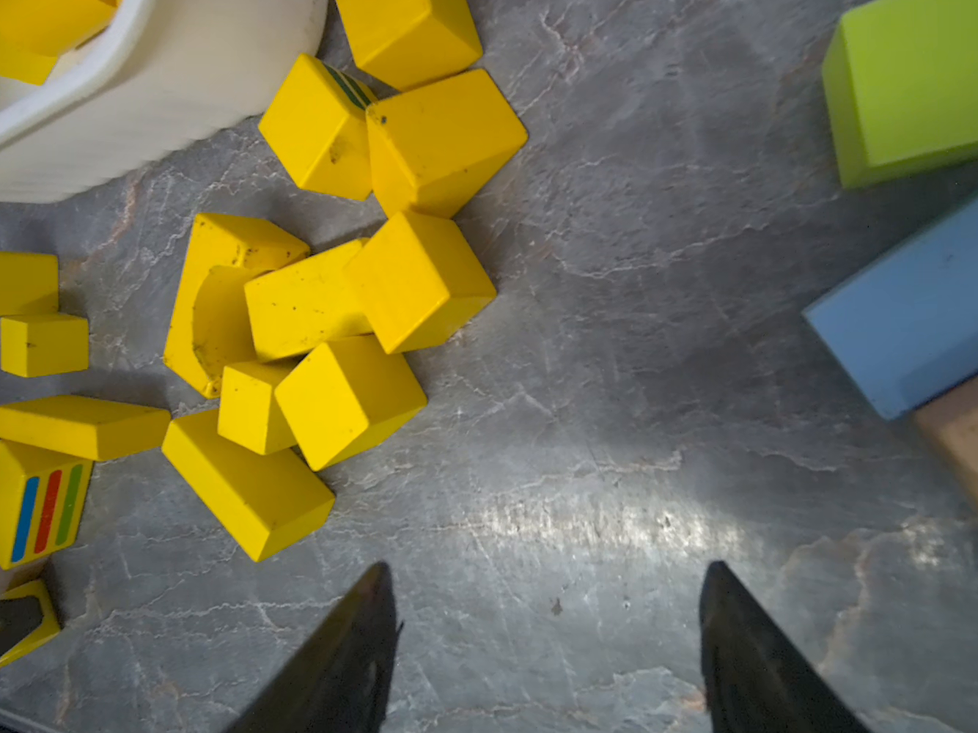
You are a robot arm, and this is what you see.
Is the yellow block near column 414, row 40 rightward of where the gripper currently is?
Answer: no
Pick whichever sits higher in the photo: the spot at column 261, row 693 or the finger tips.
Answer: the finger tips
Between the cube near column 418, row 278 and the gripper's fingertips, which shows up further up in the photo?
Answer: the cube near column 418, row 278
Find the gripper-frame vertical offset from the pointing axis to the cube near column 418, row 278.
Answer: up 33 mm
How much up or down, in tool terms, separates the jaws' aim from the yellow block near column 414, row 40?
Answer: up 90 mm
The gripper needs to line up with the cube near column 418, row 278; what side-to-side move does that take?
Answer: left 37 mm
